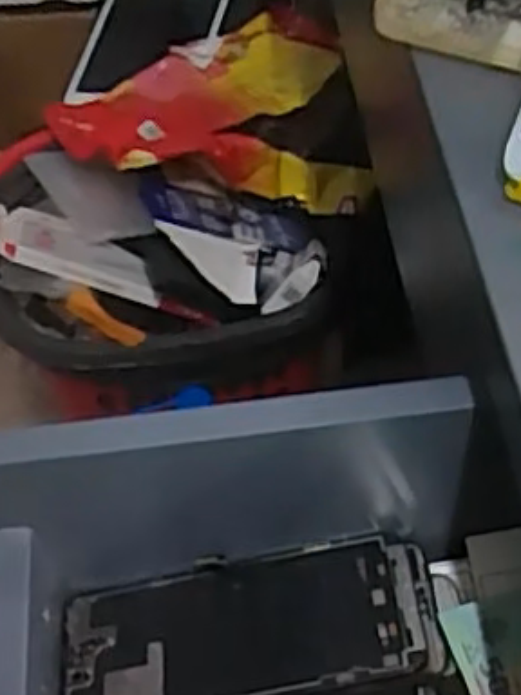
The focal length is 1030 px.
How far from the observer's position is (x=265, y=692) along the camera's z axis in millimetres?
408

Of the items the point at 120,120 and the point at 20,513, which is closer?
the point at 20,513

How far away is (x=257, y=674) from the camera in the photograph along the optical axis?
0.415 meters

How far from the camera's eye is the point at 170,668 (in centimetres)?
42.8

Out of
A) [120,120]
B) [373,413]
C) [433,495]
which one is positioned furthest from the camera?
[120,120]

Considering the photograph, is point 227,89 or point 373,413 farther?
point 227,89

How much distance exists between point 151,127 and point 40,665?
2.065 ft

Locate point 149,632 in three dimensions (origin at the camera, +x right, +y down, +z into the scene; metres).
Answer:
(-0.049, 0.126, 0.446)

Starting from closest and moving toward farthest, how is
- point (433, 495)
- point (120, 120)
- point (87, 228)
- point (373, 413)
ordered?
point (373, 413), point (433, 495), point (87, 228), point (120, 120)

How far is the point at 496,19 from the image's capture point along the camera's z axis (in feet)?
1.554

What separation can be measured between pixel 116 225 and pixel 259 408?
0.534 meters

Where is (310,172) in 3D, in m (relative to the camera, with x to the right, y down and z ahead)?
(0.047, -0.156, 0.971)

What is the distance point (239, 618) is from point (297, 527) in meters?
0.047

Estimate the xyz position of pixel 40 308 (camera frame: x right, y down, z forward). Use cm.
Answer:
(-19.3, -3.1, 94.8)

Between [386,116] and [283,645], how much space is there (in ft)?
2.096

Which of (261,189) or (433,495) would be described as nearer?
(433,495)

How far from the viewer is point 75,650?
0.444 meters

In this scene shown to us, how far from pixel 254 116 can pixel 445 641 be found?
0.637 m

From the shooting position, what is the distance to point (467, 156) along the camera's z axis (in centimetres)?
41.7

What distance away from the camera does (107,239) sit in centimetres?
91.5

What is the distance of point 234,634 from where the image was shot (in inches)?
17.05

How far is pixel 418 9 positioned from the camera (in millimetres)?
477

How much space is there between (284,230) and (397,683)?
24.55 inches
